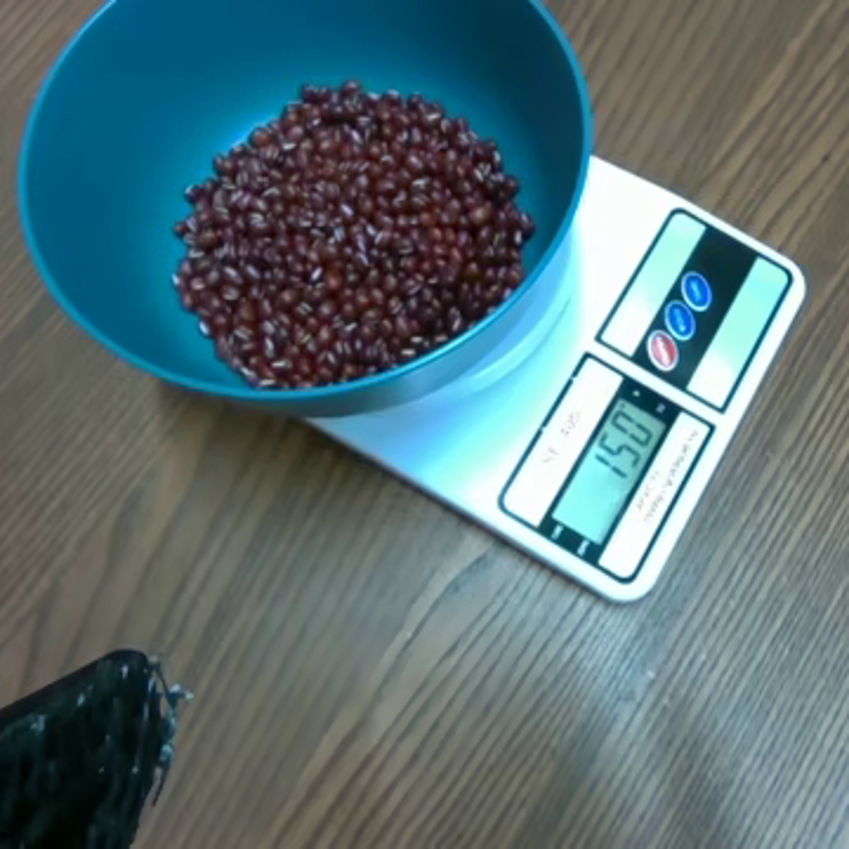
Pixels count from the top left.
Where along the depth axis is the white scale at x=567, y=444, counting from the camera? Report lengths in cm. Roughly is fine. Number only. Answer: 28
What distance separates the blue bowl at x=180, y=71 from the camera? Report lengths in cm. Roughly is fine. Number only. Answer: 26
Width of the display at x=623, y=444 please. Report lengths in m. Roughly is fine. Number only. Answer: 0.02
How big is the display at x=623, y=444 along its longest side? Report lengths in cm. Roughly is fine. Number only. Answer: 5
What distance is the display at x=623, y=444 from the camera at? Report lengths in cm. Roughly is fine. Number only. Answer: 28
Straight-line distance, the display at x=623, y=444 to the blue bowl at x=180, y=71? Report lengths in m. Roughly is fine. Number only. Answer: 0.20
